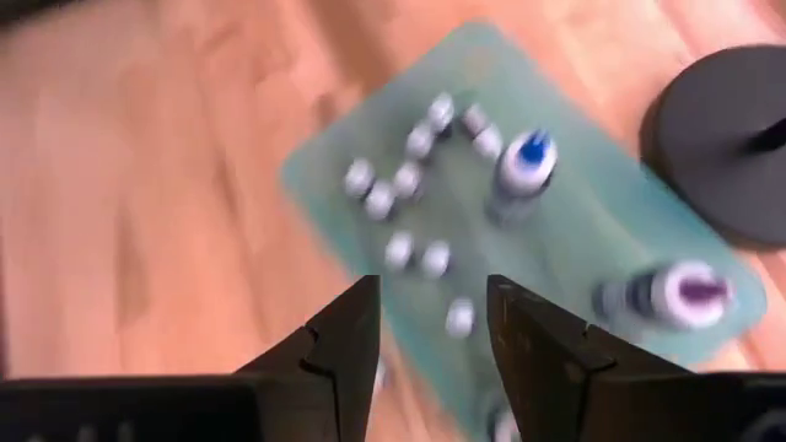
Looking at this photo's reflection in a mirror, which side of the picture is the small bottle seen at (x=528, y=158) on, right or left?
=> left
Drawing a vertical divider line midway between the white cap seen at (x=381, y=198) and the small bottle seen at (x=528, y=158), which side of it is the small bottle seen at (x=528, y=158) on, left or right?
=> right
With pixel columns counted from the left edge, is the green tray seen at (x=612, y=226)'s column minus the centre column negative or positive?
=> positive
